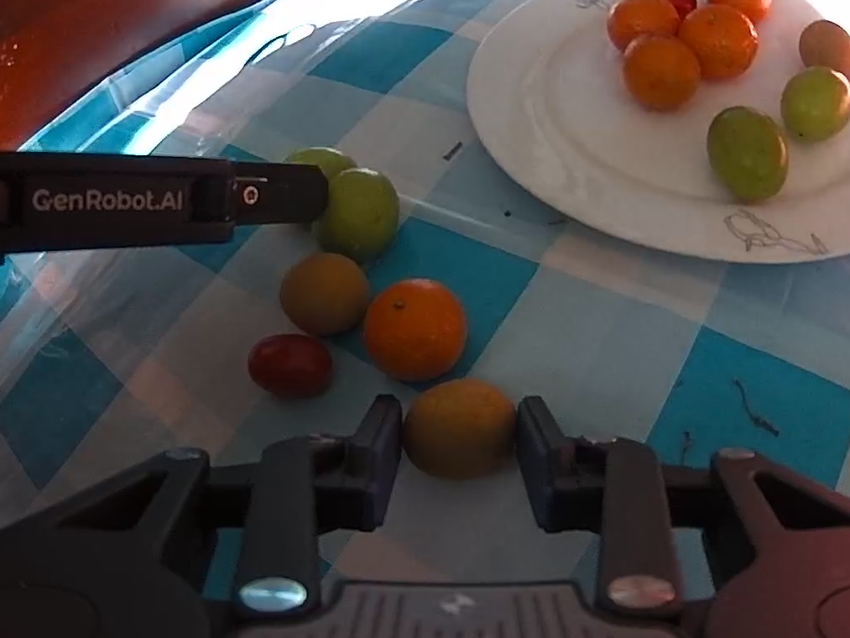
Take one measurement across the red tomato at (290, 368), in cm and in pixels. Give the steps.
Physical size: about 2.1 cm
Opposite edges: (290, 333), (290, 400)
Apparent size = 400 - 333 = 67 px
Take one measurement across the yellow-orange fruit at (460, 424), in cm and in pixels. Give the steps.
Physical size: about 2.3 cm
Opposite edges: (460, 379), (460, 480)
Apparent size = 480 - 379 = 101 px
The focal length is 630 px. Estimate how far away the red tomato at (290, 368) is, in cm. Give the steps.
Depth = focal length * physical size / apparent size = 630 * 2.1 / 67 = 19.7 cm
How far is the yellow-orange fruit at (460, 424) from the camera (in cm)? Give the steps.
Depth = focal length * physical size / apparent size = 630 * 2.3 / 101 = 14.3 cm
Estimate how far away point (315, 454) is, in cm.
9.4
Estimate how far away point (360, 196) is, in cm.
20.3
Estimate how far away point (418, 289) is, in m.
0.180
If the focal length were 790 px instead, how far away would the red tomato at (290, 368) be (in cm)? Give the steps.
Depth = focal length * physical size / apparent size = 790 * 2.1 / 67 = 24.8 cm
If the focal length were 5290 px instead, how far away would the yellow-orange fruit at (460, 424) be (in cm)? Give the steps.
Depth = focal length * physical size / apparent size = 5290 * 2.3 / 101 = 120.5 cm
